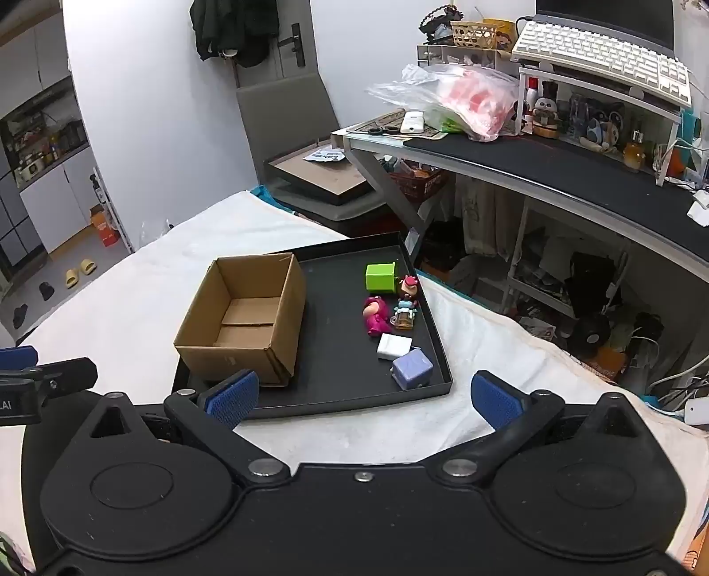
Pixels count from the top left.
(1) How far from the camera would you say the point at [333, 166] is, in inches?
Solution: 41.1 inches
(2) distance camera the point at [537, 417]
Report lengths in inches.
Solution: 2.9 inches
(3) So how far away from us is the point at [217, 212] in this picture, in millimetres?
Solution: 922 millimetres
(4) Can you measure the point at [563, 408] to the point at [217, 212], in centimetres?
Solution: 102.3 centimetres
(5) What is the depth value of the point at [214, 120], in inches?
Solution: 62.6 inches
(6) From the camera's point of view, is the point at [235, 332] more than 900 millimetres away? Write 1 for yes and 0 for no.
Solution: 0
